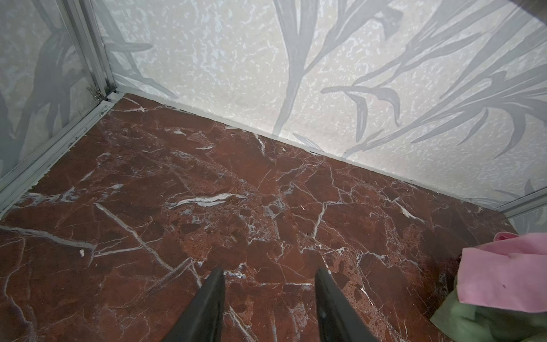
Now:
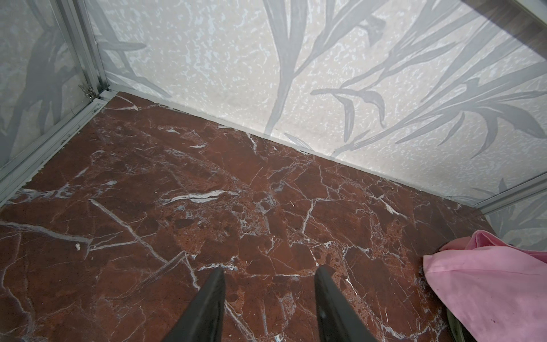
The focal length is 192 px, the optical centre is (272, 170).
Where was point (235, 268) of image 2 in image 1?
[243, 275]
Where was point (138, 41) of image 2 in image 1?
[145, 42]
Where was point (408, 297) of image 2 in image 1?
[428, 308]
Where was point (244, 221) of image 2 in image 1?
[253, 225]
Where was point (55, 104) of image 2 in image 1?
[63, 106]
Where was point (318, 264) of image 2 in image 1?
[331, 272]
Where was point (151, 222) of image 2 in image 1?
[156, 227]
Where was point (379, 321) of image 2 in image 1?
[397, 334]
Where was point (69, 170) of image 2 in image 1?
[75, 174]
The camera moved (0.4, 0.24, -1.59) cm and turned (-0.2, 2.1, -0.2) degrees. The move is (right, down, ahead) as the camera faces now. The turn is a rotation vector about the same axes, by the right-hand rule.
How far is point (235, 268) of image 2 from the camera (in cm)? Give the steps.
Same point in image 1: (243, 275)
Lens distortion: small, but non-square pixels can throw off triangulation
Estimated depth ≈ 28.9 cm
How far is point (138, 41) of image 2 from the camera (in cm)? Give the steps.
Same point in image 1: (145, 42)
Lens distortion: small, but non-square pixels can throw off triangulation
Estimated depth ≈ 37.1 cm
